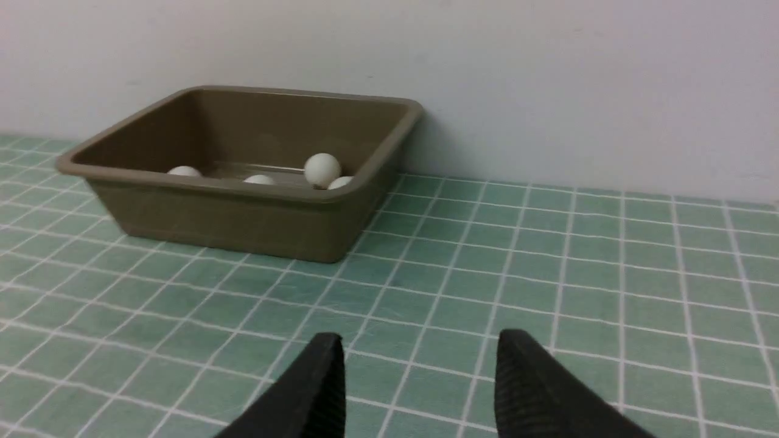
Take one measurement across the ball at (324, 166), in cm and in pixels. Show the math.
Physical size ~ 3.9 cm
Edge pixels: (308, 182), (334, 157)
Size in pixels = sqrt((334 - 308)**2 + (182 - 157)**2) = 36 px
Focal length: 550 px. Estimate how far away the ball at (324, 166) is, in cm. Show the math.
Depth = focal length * physical size / size in pixels = 550 * 3.9 / 36 = 59.6 cm
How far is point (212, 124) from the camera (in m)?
0.669
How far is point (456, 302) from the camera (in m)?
0.452
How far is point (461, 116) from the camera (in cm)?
60.1
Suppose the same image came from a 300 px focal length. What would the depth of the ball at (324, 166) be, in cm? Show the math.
Depth = focal length * physical size / size in pixels = 300 * 3.9 / 36 = 32.5 cm
